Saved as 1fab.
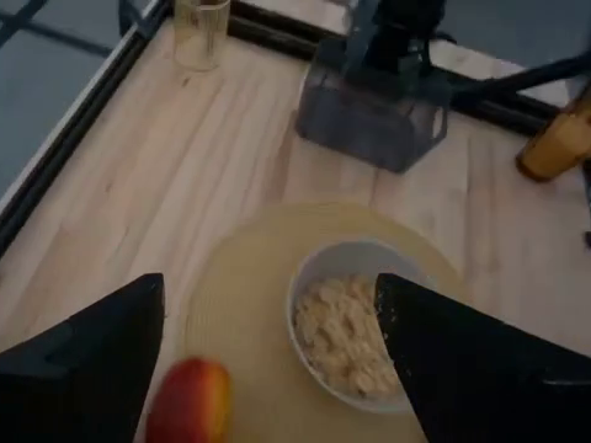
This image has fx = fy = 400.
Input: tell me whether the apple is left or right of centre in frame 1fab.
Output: left
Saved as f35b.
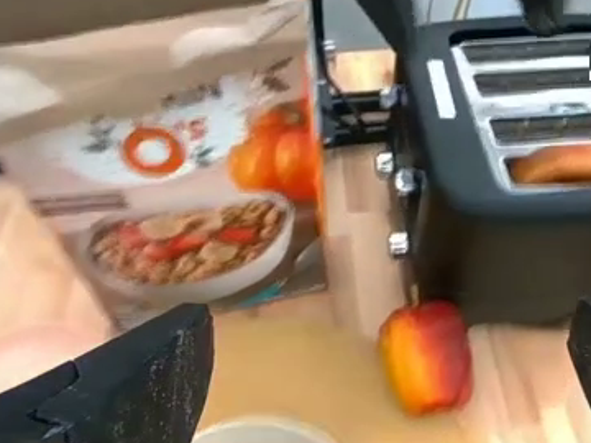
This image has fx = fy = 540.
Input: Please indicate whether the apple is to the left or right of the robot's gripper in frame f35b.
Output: right
